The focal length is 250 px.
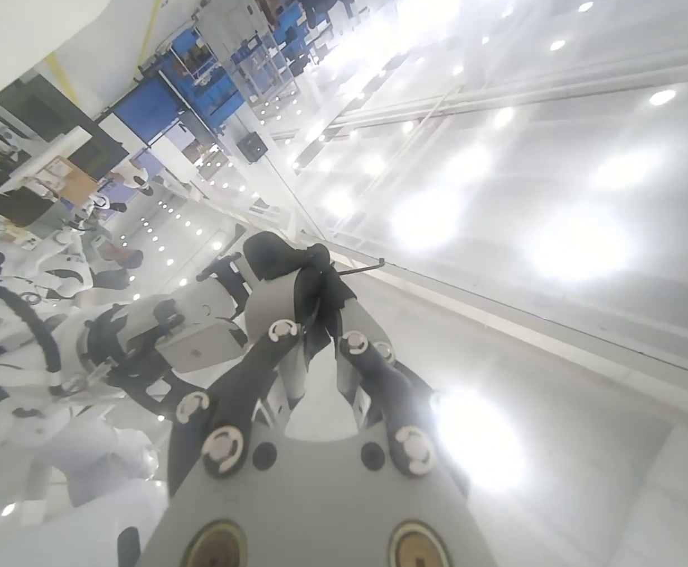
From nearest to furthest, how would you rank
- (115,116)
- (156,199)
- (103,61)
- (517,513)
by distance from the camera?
1. (103,61)
2. (517,513)
3. (115,116)
4. (156,199)

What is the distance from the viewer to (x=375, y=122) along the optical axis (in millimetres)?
6264

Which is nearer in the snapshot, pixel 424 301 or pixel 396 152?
pixel 424 301

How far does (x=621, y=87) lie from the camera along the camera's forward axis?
3865 mm

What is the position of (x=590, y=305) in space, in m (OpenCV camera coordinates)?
(3.153, 0.270, 3.508)

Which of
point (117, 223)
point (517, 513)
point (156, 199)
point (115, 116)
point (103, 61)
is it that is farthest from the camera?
point (156, 199)

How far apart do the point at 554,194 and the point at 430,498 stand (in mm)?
5174

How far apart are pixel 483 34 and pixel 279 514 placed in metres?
7.109

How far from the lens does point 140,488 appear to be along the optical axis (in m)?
0.407

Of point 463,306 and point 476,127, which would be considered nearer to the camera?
point 463,306

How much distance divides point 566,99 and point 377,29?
12.956 ft

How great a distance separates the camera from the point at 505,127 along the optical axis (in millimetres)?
4666

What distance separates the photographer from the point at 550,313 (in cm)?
371.6

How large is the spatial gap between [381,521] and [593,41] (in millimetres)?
6897

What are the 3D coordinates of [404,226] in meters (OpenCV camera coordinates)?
(1.209, -1.182, 5.195)

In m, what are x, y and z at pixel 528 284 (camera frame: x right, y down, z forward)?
(2.681, 0.013, 3.912)

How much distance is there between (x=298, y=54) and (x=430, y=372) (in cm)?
638.4

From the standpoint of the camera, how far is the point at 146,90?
14.149 ft

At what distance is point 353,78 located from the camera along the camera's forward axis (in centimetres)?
605.9

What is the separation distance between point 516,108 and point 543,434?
5.259 m

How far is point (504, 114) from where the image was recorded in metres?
4.742

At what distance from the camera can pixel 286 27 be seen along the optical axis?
4.287m

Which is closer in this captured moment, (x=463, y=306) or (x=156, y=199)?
(x=463, y=306)
